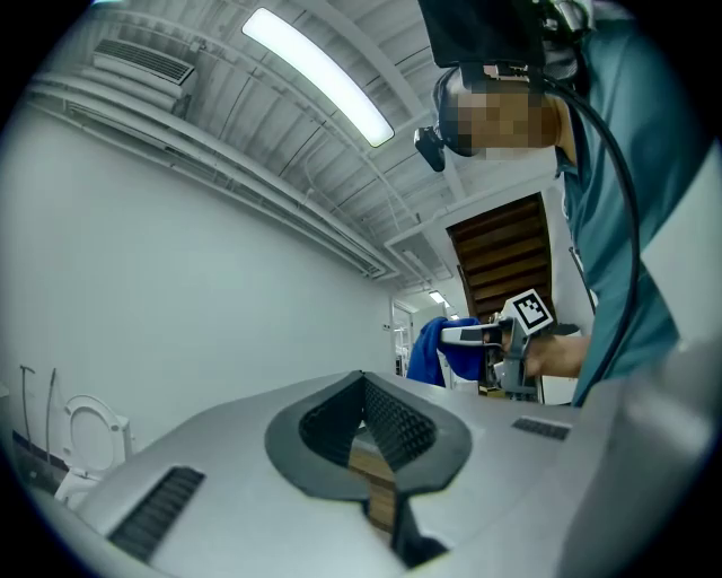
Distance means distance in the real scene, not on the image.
Let me check the distance from pixel (469,218) to pixel (231,364).
around 2.80 meters

Let me check the distance from pixel (370,254) to pixel (301,276).
around 0.97 meters

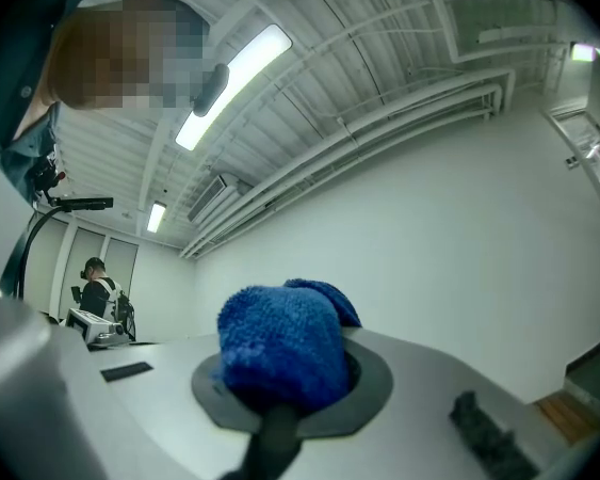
Let me check the distance from pixel (253,269) to pixel (285,211).
around 0.94 meters

Let me check the distance from pixel (379,101) to pixel (231,164).
around 1.81 meters

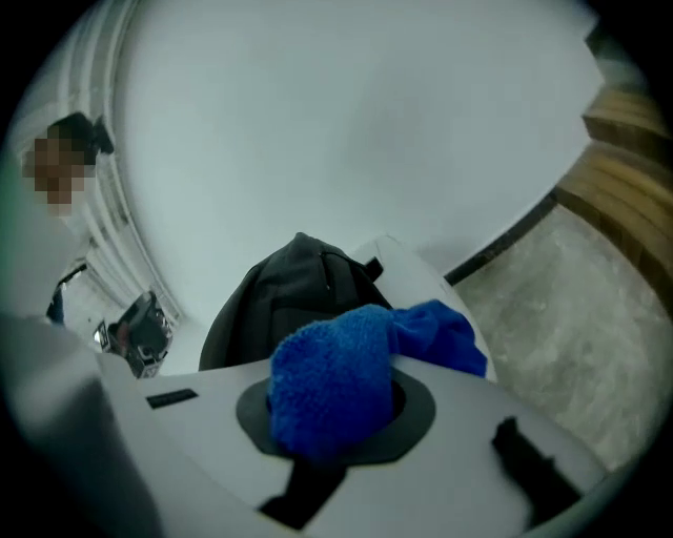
Let me check the distance from pixel (345,203) to pixel (311,154).
around 0.20 meters

Let me check the distance from pixel (465,272) to pixel (297,214).
around 0.84 meters

